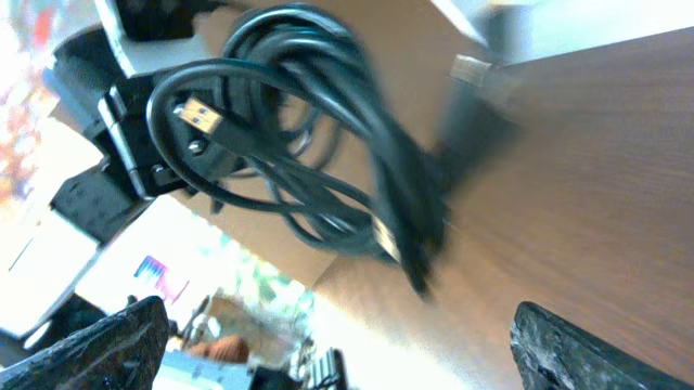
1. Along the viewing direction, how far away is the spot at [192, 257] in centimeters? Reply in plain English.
Close to 263.8 cm.
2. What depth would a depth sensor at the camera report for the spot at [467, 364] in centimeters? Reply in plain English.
Roughly 42.1 cm.
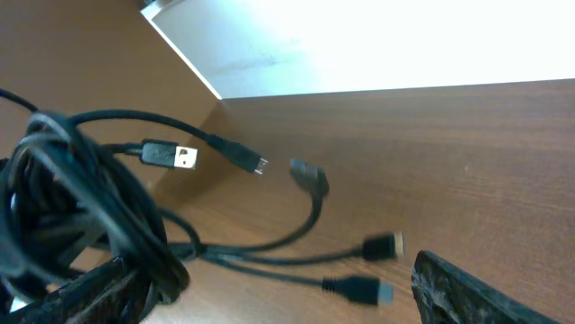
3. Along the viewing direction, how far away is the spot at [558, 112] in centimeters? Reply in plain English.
Close to 44.8 cm.
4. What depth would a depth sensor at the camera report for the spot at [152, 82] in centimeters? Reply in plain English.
Roughly 98.1 cm.
